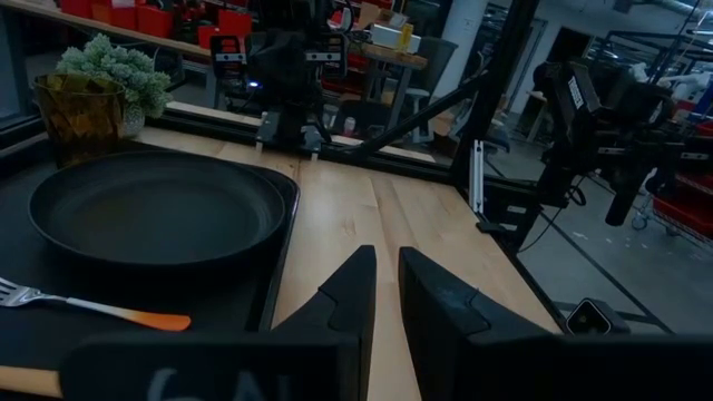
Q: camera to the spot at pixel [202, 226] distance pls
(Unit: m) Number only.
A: 0.435
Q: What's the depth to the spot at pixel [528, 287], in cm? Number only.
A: 50.0
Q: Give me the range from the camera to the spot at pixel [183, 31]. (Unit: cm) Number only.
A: 216.7
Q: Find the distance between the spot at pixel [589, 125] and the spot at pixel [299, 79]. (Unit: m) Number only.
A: 0.525
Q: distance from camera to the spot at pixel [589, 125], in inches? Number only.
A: 25.6
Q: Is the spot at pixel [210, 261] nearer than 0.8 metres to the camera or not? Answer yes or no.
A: yes
